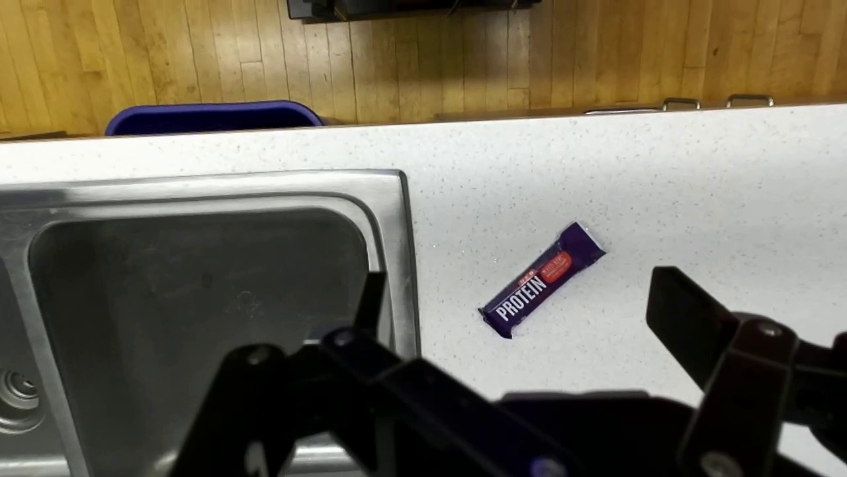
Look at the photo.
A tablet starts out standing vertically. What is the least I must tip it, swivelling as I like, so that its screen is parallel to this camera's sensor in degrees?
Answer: 73 degrees
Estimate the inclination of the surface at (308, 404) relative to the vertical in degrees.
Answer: 69 degrees
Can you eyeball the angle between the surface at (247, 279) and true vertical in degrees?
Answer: 88 degrees
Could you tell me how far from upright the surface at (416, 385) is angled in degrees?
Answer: 1 degree
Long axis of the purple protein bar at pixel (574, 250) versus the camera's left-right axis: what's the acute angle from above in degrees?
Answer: 46 degrees
